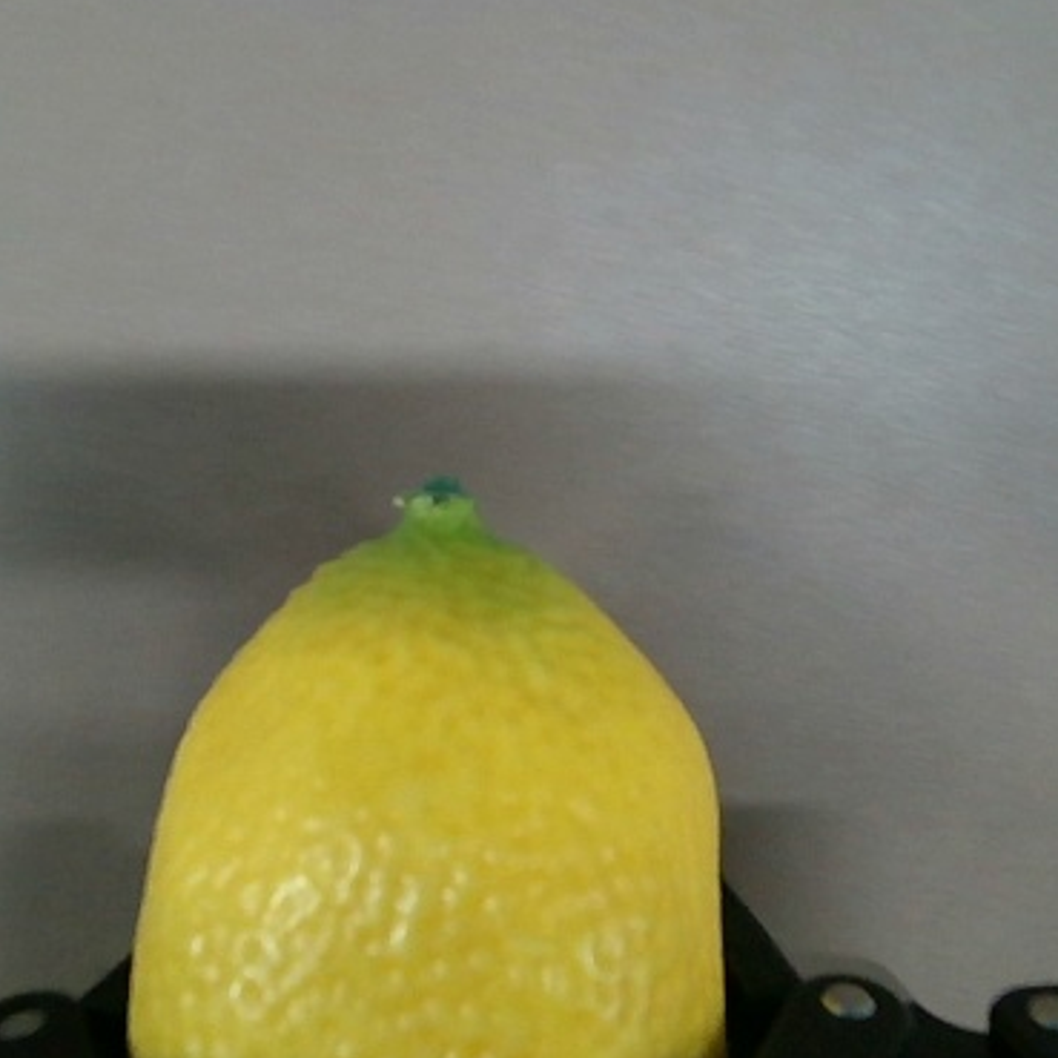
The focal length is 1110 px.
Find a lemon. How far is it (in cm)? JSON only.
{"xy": [431, 930], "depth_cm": 8.9}
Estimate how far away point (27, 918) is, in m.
0.17
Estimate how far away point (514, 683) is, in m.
0.10
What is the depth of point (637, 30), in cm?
16.0
